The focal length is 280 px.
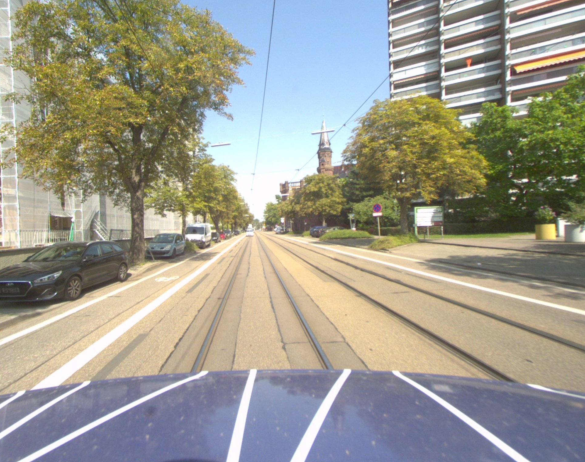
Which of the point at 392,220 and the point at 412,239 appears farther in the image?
the point at 392,220

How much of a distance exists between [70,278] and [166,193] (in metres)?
15.1

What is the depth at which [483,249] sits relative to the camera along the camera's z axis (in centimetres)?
1688

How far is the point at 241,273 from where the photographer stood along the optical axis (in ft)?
33.7

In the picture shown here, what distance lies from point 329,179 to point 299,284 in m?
39.5

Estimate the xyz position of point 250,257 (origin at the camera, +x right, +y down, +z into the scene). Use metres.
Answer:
(-2.60, 1.53, 16.06)

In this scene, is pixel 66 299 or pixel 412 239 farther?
pixel 412 239

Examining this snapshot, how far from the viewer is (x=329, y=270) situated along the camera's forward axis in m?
10.7

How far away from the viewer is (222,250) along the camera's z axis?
73.4 feet

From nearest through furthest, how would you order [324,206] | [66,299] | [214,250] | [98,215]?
[66,299]
[214,250]
[98,215]
[324,206]

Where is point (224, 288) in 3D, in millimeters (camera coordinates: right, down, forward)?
(-2033, 1661, 7841)

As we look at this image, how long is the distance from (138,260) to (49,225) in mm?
18600

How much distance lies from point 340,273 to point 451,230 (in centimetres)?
2373

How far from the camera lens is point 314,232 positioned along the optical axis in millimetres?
39629

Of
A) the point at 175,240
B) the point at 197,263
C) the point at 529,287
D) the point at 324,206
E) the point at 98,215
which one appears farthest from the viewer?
the point at 324,206

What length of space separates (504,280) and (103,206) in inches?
1341

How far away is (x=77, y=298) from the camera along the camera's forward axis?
657cm

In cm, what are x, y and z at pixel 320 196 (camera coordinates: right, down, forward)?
(409, -573, 4722)

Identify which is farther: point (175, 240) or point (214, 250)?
point (214, 250)

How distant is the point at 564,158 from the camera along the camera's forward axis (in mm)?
22928

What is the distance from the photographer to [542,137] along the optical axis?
22.4 meters

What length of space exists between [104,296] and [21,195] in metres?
20.7

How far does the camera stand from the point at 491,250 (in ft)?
52.9
